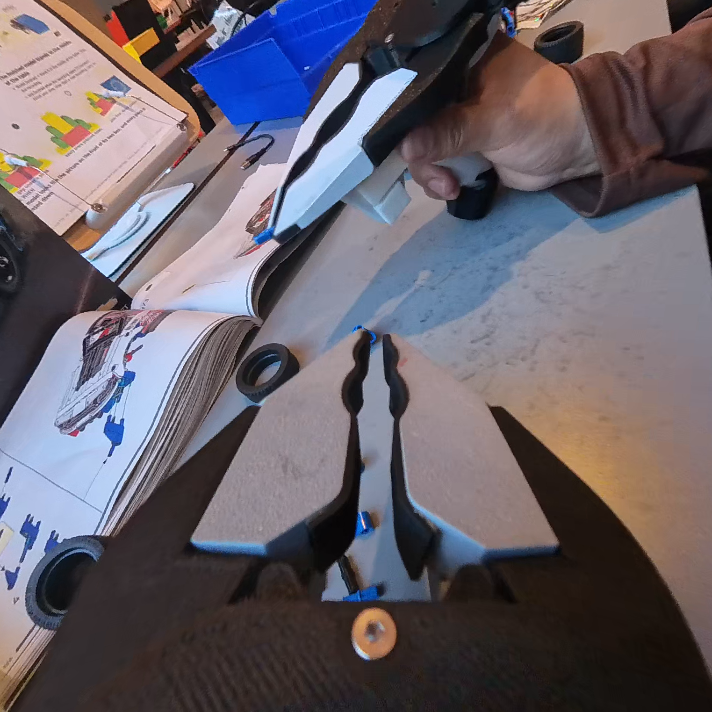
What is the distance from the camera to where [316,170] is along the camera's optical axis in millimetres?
193

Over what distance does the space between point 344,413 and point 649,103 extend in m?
0.253

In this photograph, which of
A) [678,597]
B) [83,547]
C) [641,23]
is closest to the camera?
[678,597]

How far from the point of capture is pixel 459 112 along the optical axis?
0.644 feet

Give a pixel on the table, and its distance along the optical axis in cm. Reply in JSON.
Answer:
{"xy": [561, 310], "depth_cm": 20.2}

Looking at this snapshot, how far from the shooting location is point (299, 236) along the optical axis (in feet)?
1.131

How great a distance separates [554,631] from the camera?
47mm

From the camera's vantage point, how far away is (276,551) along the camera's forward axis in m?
0.064

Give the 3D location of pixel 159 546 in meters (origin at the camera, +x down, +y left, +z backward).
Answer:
(0.033, 0.033, -0.065)

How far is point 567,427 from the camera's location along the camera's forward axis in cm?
16.3

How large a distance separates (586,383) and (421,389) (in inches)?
4.58

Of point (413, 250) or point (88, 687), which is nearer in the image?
point (88, 687)

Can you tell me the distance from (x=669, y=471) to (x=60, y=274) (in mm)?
484

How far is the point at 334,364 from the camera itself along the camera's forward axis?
0.112 meters

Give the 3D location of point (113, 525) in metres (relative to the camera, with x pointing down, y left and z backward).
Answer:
(0.102, 0.144, -0.230)

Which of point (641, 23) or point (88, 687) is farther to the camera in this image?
point (641, 23)

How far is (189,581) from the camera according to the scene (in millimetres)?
59

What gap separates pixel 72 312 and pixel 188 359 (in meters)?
0.211
